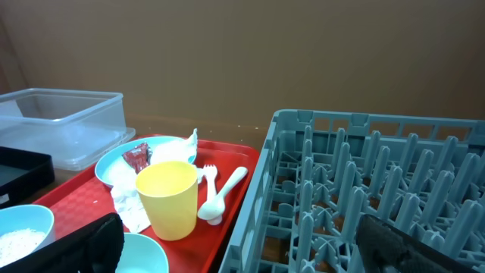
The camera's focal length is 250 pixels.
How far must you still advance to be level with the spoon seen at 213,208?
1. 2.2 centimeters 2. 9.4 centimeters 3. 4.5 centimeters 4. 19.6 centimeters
4.
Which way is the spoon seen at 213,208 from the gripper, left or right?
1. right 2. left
2.
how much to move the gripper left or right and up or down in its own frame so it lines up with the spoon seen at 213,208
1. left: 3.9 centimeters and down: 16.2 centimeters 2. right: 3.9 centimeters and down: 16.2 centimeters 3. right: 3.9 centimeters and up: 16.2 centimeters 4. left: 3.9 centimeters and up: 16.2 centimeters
1.
